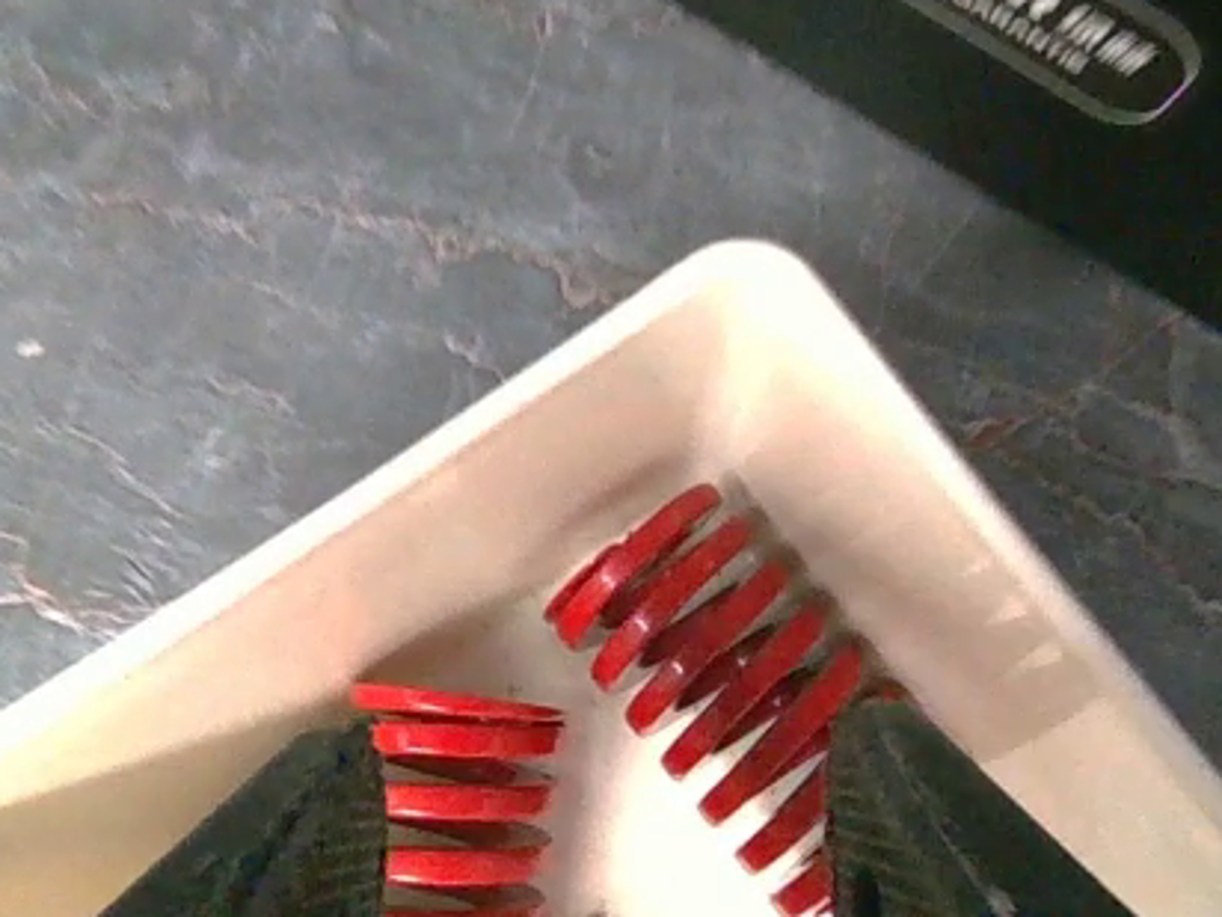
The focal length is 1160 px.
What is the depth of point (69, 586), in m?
0.18
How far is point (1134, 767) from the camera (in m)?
0.11
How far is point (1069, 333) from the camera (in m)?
0.18
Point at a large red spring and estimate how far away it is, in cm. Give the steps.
Location: (689, 603)
Edges: (668, 767), (837, 632)
Size in the image = √((837 − 668)² + (767 − 632)²) = 216 px
True size ≈ 2.8 cm
Depth = focal length × true size ÷ size in the image = 1160 × 2.8 ÷ 216 = 15.0 cm
